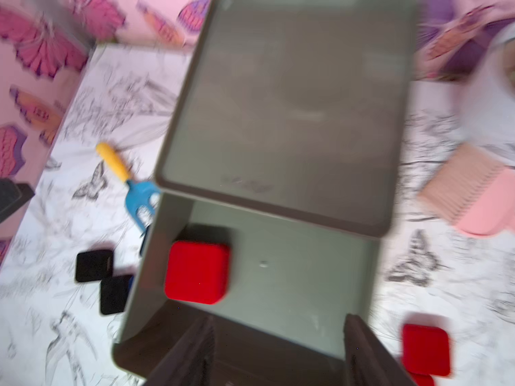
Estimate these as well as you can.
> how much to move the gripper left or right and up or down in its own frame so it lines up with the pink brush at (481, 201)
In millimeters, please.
To line the gripper up with the pink brush at (481, 201) in its own frame, it should move 300mm to the right and 68mm down.
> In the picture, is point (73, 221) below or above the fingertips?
Point (73, 221) appears above the fingertips in the picture.
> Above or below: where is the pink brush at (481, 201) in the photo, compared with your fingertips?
In the photo, the pink brush at (481, 201) is above the fingertips.
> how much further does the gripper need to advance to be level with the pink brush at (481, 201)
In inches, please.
The fingertips would come level with the pink brush at (481, 201) after a forward move of 9.7in.
